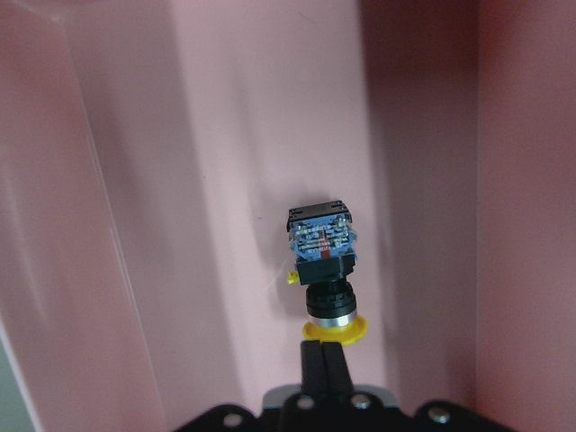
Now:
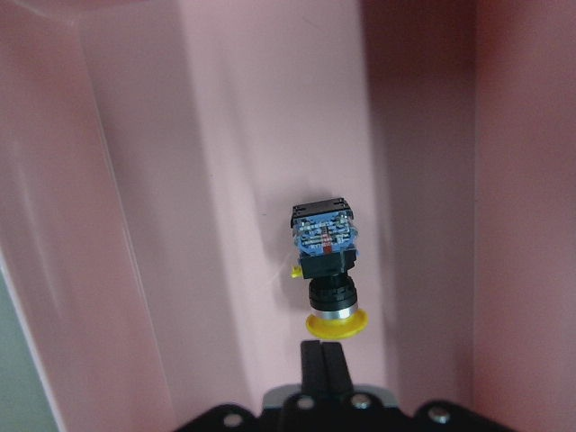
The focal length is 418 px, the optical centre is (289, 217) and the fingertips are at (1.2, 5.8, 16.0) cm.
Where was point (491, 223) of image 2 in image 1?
[495, 225]
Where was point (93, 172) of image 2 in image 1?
[80, 172]
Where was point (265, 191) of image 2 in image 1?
[260, 193]
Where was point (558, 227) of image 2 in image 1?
[566, 227]
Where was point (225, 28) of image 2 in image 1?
[218, 25]
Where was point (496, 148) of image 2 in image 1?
[499, 148]
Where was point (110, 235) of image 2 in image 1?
[97, 238]
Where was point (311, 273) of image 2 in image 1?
[308, 279]
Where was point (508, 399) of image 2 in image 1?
[514, 407]
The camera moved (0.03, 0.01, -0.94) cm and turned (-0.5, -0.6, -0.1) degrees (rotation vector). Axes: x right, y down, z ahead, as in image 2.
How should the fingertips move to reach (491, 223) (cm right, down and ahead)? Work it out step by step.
Match in image 1: (495, 225)
Lens distortion: small
Corrected for the turn = (495, 225) rotated by (0.5, 0.6, 0.1) degrees = (500, 222)
Disparity in x = 500 − 491 = 9 px, too small to triangulate
Depth by eye ≈ 24.1 cm
Right of the camera = (x − centre x) × depth / focal length = (491 − 289) × 24.1 / 418 = 11.6 cm
Down from the camera = (y − centre y) × depth / focal length = (223 − 217) × 24.1 / 418 = 0.3 cm
From the fingertips = (right, down, depth) − fingertips = (11.6, 0.3, 24.1) − (1.2, 5.8, 16.0) = (10.4, -5.5, 8.1) cm
Between the fingers? no
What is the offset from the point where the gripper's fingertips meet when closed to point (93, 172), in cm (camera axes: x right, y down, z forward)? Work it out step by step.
Match in image 1: (80, 172)
Lens distortion: small
Corrected for the turn = (80, 172) rotated by (0.5, 0.6, 0.1) degrees = (85, 168)
Disparity in x = 85 − 93 = -8 px, too small to triangulate
Depth by eye ≈ 22.6 cm
Right of the camera = (x − centre x) × depth / focal length = (93 − 289) × 22.6 / 418 = -10.6 cm
Down from the camera = (y − centre y) × depth / focal length = (172 − 217) × 22.6 / 418 = -2.4 cm
From the fingertips = (right, down, depth) − fingertips = (-10.6, -2.4, 22.6) − (1.2, 5.8, 16.0) = (-11.8, -8.2, 6.6) cm
Between the fingers? no
